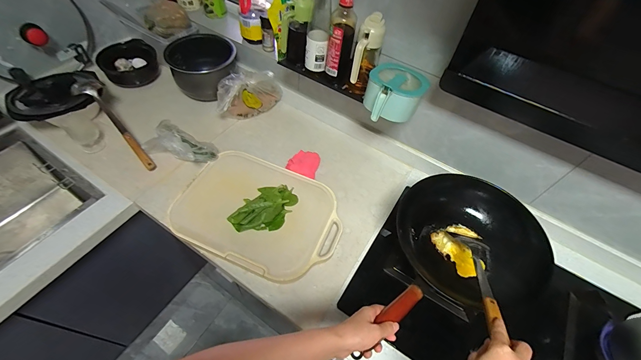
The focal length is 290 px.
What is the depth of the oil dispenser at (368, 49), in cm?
73.5
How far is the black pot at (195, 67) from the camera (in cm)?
102.7
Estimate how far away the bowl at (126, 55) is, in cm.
105.2
